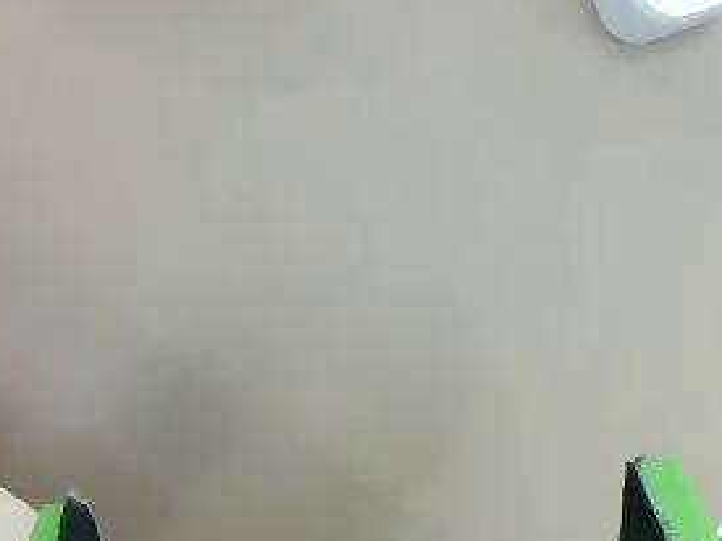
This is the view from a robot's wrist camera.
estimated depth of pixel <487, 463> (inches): 16.5
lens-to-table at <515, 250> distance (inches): 16.7
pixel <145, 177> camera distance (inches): 15.9
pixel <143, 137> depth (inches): 16.0
